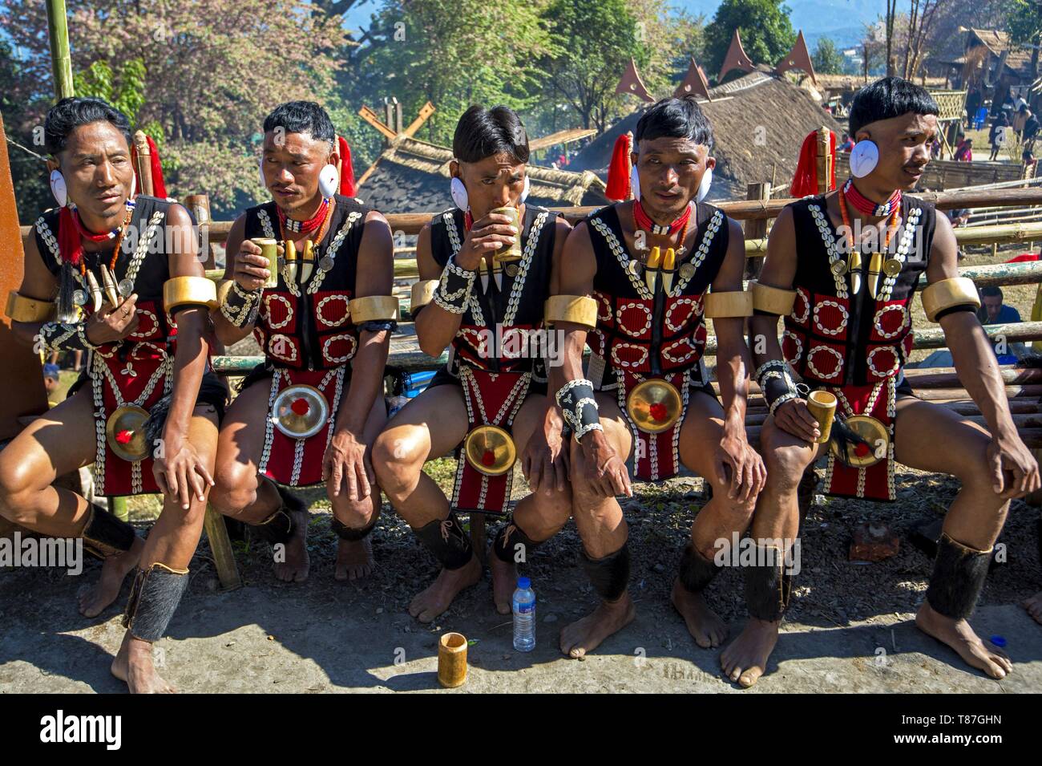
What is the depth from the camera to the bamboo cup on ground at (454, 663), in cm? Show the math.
Edges: (453, 632), (452, 688)
Real span across the view ~ 20.8 cm
Span in pixels = sqrt((453 - 452)**2 + (688 - 632)**2) = 56 px
Focal length ~ 860 px
Distance = focal length * real span / span in pixels = 860 * 20.8 / 56 = 319.4 cm
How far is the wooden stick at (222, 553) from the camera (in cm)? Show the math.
Edges: (209, 506), (232, 589)
Real span across the view ~ 38.3 cm
Span in pixels = sqrt((232 - 209)**2 + (589 - 506)**2) = 86 px
Distance = focal length * real span / span in pixels = 860 * 38.3 / 86 = 383.0 cm
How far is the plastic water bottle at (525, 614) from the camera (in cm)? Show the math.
Edges: (524, 576), (524, 652)
Real span across the view ~ 30.0 cm
Span in pixels = 652 - 576 = 76 px
Distance = focal length * real span / span in pixels = 860 * 30.0 / 76 = 339.5 cm
